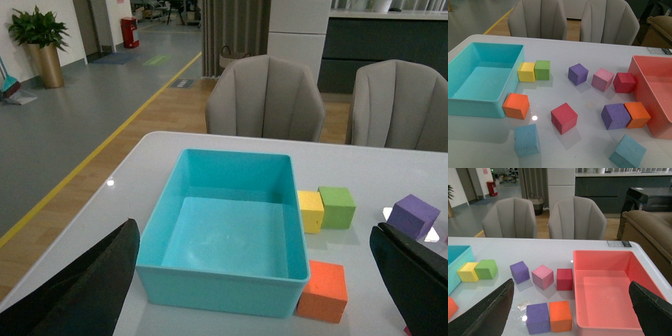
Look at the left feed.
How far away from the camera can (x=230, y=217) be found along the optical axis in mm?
616

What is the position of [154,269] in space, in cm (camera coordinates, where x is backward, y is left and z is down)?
(-38.5, 9.2, 13.4)

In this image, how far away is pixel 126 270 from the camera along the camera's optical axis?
3.52 inches

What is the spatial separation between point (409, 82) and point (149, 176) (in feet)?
2.960

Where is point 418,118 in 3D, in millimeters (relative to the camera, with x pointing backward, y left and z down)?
(-986, -666, -172)

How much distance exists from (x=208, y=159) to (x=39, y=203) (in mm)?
1583

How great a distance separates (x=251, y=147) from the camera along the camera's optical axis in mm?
933

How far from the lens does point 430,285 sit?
0.074m

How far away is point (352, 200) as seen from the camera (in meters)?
0.558

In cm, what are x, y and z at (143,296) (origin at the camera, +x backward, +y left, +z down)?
(-46.2, 12.8, 20.4)

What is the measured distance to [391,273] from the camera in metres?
0.089

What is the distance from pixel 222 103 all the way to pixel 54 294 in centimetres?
97.3

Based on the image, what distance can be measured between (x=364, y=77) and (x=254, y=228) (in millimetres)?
704

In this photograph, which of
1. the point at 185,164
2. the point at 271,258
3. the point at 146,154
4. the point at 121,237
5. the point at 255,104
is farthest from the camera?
the point at 255,104

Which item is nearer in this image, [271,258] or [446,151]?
[271,258]

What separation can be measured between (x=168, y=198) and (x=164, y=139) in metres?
0.453

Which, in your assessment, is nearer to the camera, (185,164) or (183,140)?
(185,164)

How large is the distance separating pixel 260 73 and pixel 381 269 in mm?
965

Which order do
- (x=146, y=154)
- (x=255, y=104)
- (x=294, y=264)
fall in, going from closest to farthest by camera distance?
(x=294, y=264) < (x=146, y=154) < (x=255, y=104)

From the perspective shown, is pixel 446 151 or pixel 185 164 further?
pixel 446 151

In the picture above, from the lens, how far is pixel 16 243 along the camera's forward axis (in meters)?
1.525

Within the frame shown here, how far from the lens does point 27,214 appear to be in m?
1.687

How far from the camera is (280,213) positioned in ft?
2.054
